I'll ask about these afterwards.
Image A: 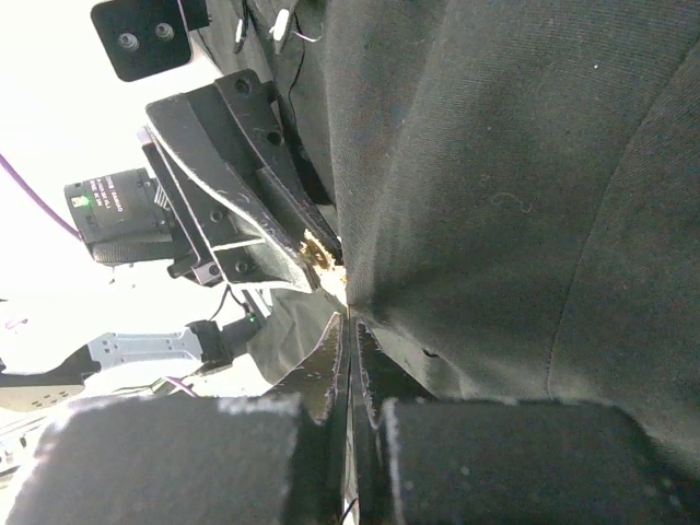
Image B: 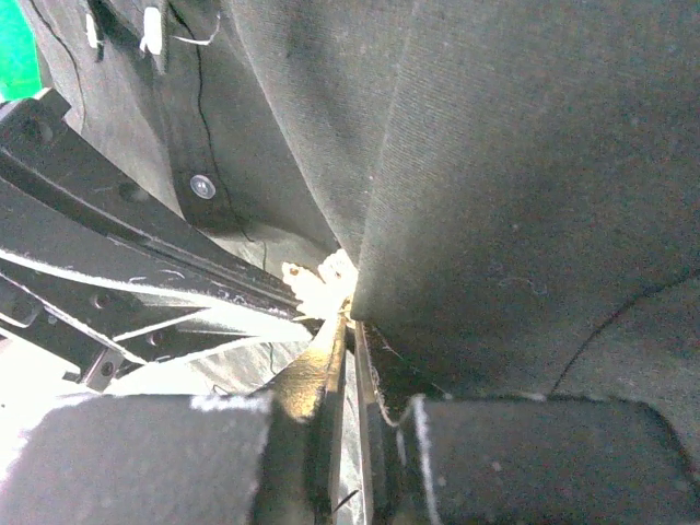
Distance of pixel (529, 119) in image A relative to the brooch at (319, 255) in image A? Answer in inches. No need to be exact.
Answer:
4
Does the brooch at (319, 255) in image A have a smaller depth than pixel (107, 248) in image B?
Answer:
no
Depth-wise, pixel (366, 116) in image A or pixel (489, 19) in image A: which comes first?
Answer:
pixel (489, 19) in image A
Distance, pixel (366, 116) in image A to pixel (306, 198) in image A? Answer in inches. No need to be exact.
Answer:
2
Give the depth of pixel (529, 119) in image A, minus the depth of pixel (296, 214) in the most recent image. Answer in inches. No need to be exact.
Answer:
-2
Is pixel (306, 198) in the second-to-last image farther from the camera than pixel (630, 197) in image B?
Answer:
yes
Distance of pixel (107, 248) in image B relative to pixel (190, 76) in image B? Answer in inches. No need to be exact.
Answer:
3
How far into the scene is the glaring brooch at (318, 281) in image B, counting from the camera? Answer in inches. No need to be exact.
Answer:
6
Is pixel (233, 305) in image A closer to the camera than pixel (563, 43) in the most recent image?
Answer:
no
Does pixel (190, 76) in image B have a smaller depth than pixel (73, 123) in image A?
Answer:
yes
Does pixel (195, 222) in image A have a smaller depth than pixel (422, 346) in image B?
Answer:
no
